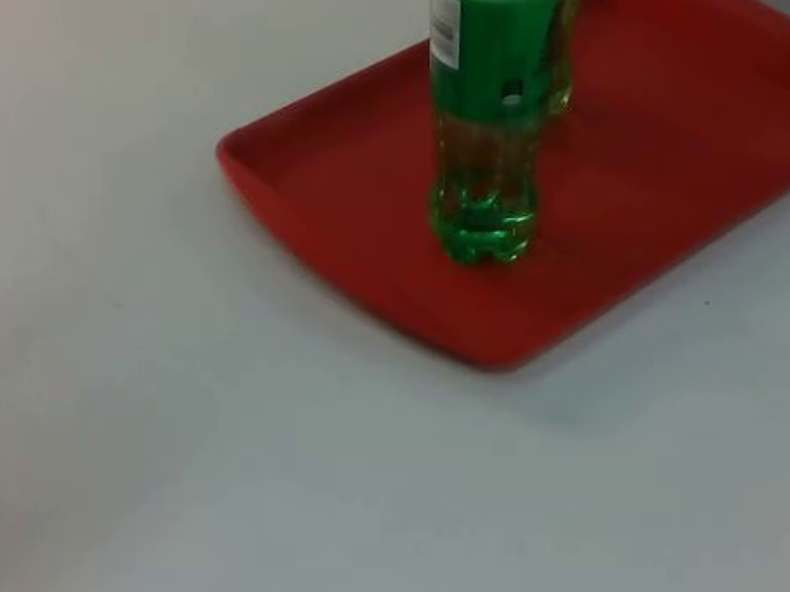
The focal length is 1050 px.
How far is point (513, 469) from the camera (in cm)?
49.9
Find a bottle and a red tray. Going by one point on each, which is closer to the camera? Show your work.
Bottle: pixel (492, 33), depth ≈ 48.3 cm
Red tray: pixel (712, 102), depth ≈ 68.6 cm
Depths: 48.3 < 68.6
Closer: bottle
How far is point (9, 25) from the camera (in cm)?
79.2
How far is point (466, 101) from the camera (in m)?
0.514
